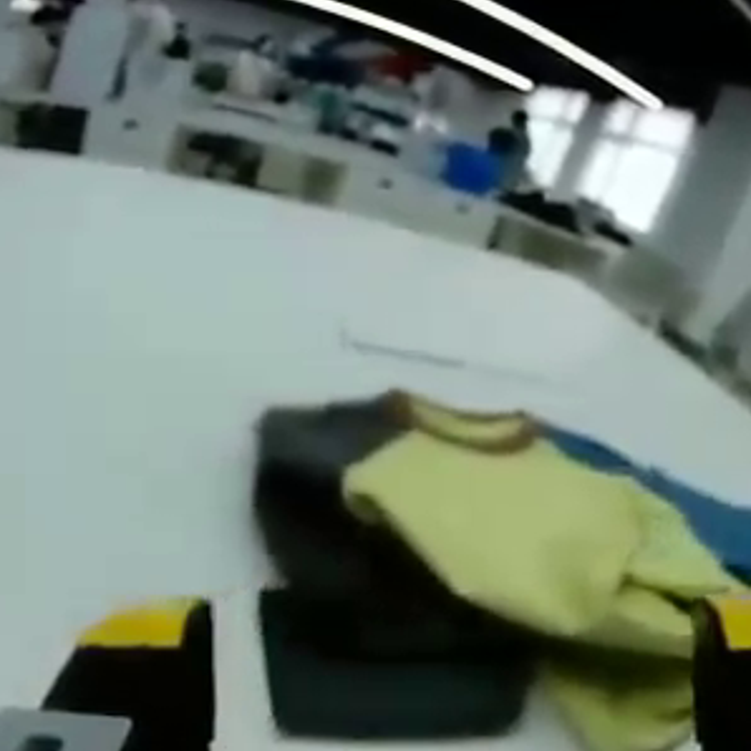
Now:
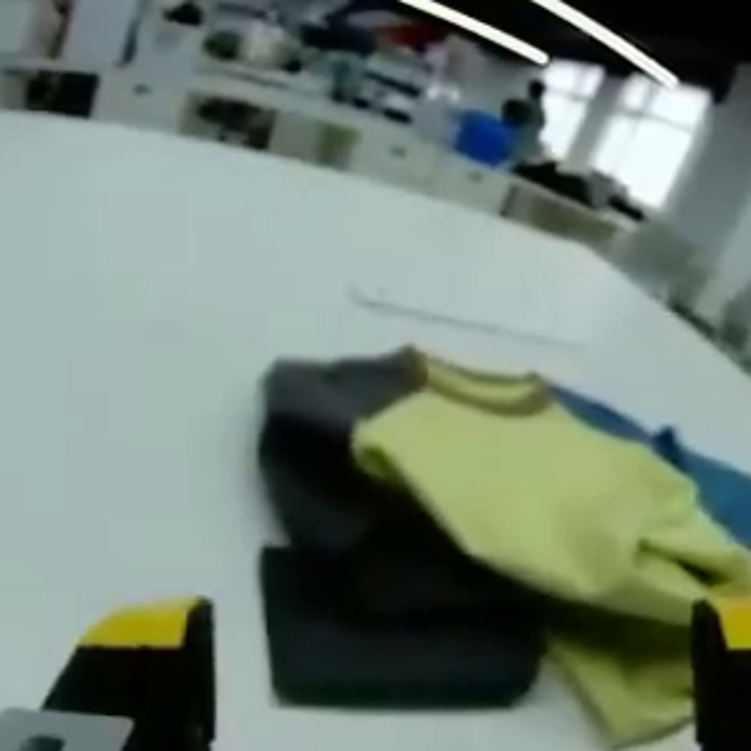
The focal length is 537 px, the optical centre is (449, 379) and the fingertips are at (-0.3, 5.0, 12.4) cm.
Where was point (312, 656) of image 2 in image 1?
[309, 691]
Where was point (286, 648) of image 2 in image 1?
[283, 685]
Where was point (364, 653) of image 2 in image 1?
[358, 689]
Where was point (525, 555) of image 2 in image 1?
[511, 592]
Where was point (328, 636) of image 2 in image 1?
[323, 673]
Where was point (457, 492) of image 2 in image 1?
[445, 533]
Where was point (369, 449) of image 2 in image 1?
[359, 494]
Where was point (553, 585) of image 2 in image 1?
[538, 622]
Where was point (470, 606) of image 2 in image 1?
[458, 643]
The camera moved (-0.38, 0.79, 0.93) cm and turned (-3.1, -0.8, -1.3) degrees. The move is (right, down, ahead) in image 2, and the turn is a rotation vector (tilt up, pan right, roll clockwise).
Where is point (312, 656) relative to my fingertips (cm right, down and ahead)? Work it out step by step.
In image 1: (309, 691)
Lens distortion: too large to triangulate
Depth by eye: about 16.8 cm
Right of the camera: about -4.8 cm
Down from the camera: about 9.8 cm
Offset = (right, down, depth) - fingertips = (-4.8, 9.8, 16.8) - (-0.3, 5.0, 12.4) = (-4.5, 4.8, 4.4) cm
Would closing now pinch that exact spot? no
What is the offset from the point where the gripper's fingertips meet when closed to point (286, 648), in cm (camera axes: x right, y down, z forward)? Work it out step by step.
In image 1: (283, 685)
Lens distortion: too large to triangulate
Depth by eye: about 16.7 cm
Right of the camera: about -5.8 cm
Down from the camera: about 9.6 cm
Offset = (right, down, depth) - fingertips = (-5.8, 9.6, 16.7) - (-0.3, 5.0, 12.4) = (-5.5, 4.6, 4.3) cm
Would closing now pinch that exact spot? no
